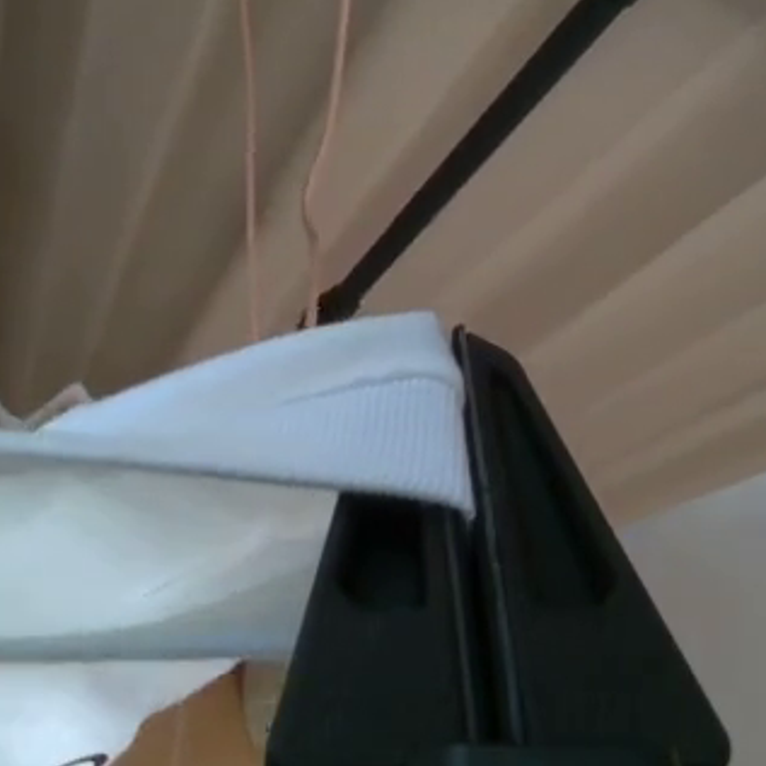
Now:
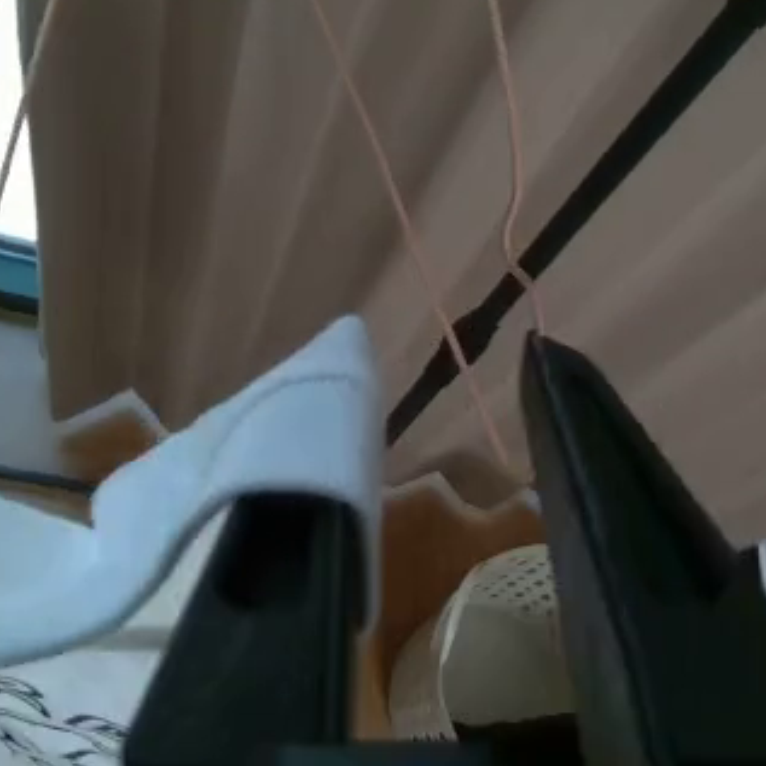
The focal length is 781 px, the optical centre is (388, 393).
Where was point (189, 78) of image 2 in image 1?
[29, 16]
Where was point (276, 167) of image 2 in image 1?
[127, 125]
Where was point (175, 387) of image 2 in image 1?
[14, 363]
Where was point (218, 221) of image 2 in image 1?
[62, 179]
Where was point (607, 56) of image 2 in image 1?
[474, 36]
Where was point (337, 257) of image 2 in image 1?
[193, 227]
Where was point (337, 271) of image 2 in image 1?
[193, 242]
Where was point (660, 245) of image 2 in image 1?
[521, 234]
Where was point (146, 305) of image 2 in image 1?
out of view
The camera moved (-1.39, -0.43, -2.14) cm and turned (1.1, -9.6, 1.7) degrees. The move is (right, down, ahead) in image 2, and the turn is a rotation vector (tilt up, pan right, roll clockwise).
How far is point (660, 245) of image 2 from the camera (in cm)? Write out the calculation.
Same point in image 1: (521, 234)
Lens distortion: small
Corrected for the turn = (521, 234) rotated by (-1.1, 9.6, -1.7) degrees = (655, 237)
Parallax in y = 237 - 245 = -8 px, too small to triangulate
Estimated depth ≈ 81.9 cm
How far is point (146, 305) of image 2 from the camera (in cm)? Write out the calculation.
Same point in image 1: out of view, so can't triangulate
Estimated depth ≈ 104.3 cm
